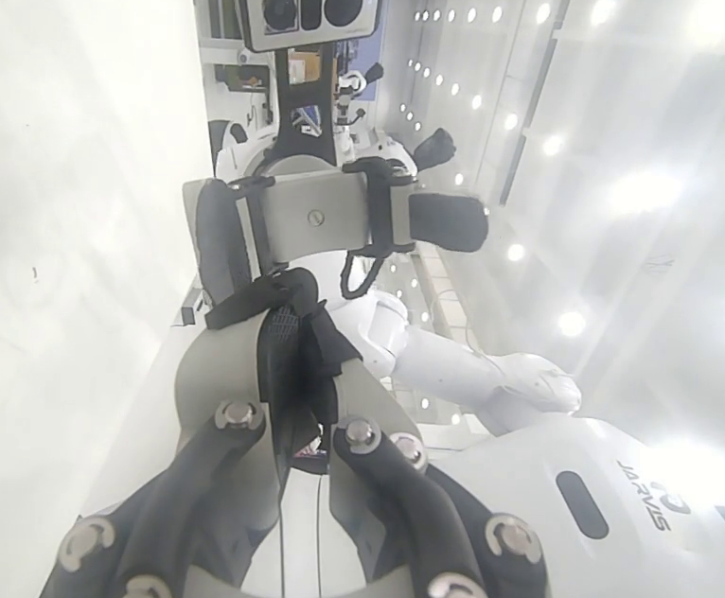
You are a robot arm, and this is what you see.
| depth to the surface at (378, 552) | 0.08 m |
| depth to the surface at (535, 186) | 5.66 m |
| depth to the surface at (721, 326) | 3.93 m |
| depth to the surface at (697, 212) | 4.09 m |
| depth to the surface at (610, 172) | 4.76 m |
| depth to the surface at (286, 410) | 0.12 m |
